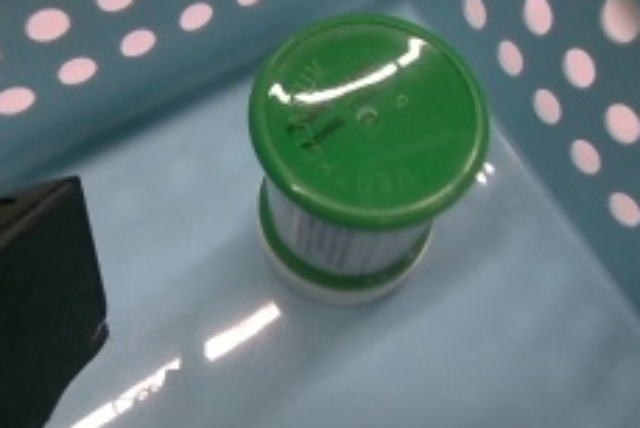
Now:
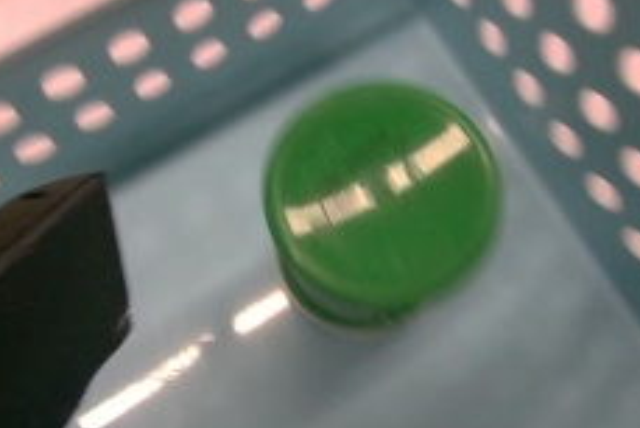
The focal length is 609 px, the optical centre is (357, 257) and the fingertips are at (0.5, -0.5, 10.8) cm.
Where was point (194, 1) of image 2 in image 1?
out of view
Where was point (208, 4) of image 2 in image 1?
out of view
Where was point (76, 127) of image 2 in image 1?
[58, 78]
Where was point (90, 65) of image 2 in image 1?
[78, 10]
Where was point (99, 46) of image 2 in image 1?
out of view
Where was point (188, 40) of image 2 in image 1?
out of view
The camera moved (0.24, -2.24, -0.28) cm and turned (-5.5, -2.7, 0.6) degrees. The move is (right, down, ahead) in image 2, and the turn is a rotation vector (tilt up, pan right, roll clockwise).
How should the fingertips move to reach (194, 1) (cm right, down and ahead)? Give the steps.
Match in image 1: out of view, so can't triangulate
Depth by eye ≈ 12.4 cm
Right of the camera = (x − centre x) × depth ÷ focal length = (194 − 357) × 12.4 ÷ 609 = -3.3 cm
Down from the camera = (y − centre y) × depth ÷ focal length = (1 − 257) × 12.4 ÷ 609 = -5.2 cm
Offset = (right, down, depth) − fingertips = (-3.3, -5.2, 12.4) − (0.5, -0.5, 10.8) = (-3.8, -4.7, 1.6) cm
Is that point where the fingertips would close? no
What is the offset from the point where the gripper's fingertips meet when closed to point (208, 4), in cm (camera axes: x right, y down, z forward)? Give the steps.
Match in image 1: out of view, so can't triangulate
Depth by eye ≈ 12.6 cm
Right of the camera = (x − centre x) × depth ÷ focal length = (208 − 357) × 12.6 ÷ 609 = -3.1 cm
Down from the camera = (y − centre y) × depth ÷ focal length = (4 − 257) × 12.6 ÷ 609 = -5.2 cm
Offset = (right, down, depth) − fingertips = (-3.1, -5.2, 12.6) − (0.5, -0.5, 10.8) = (-3.6, -4.7, 1.8) cm
Is that point where the fingertips would close? no
